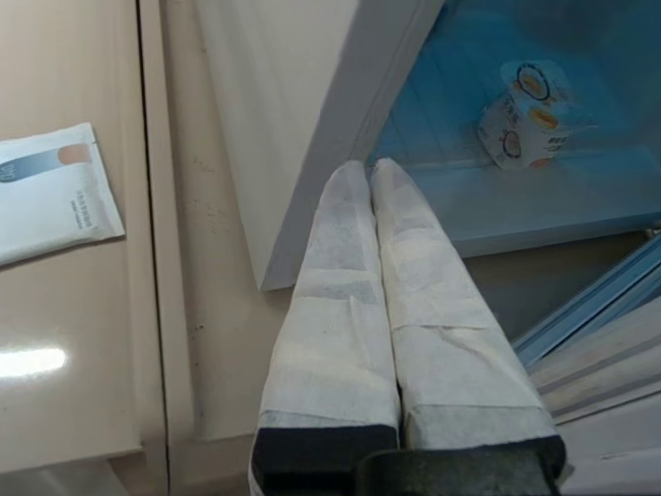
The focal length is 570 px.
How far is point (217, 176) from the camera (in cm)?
44.0
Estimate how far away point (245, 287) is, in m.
0.399
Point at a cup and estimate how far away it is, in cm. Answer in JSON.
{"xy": [528, 120], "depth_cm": 38.7}
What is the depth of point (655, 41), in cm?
46.0
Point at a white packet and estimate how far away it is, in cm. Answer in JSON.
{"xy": [7, 199], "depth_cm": 38.7}
